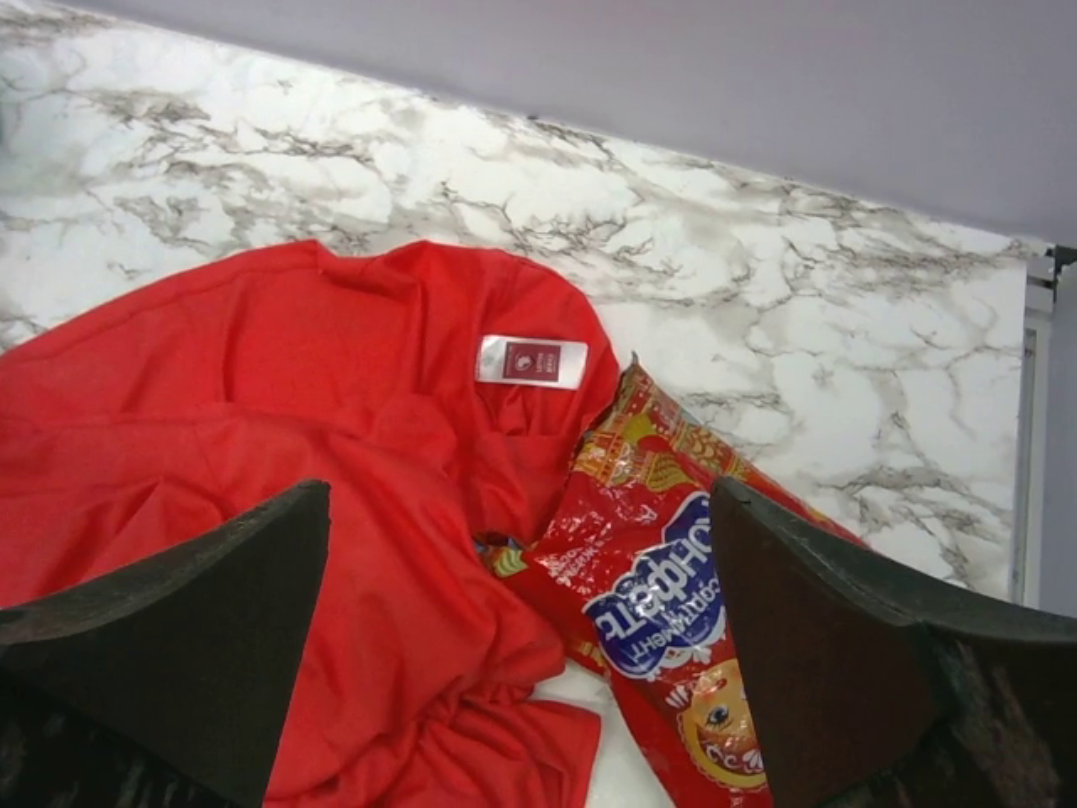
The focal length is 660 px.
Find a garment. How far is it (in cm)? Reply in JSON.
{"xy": [259, 371], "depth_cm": 46.9}
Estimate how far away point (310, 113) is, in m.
0.542
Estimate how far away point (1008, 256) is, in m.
0.512
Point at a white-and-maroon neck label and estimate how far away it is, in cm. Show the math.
Position in the image: (510, 361)
Edges: (479, 357), (584, 366)
Span in the image = √((584 − 479)² + (366 − 357)²) = 105 px
Real span ≈ 7.5 cm
Depth = focal length × real span ÷ span in the image = 660 × 7.5 ÷ 105 = 47.1 cm
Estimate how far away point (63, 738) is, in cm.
6.7
